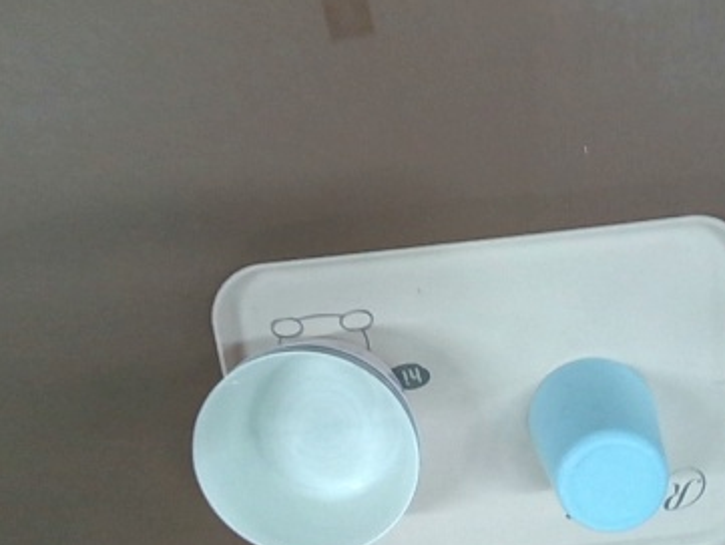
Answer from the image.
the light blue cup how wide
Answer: 6.0 centimetres.
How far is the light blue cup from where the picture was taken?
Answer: 39.7 centimetres.
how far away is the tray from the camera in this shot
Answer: 44.9 centimetres.
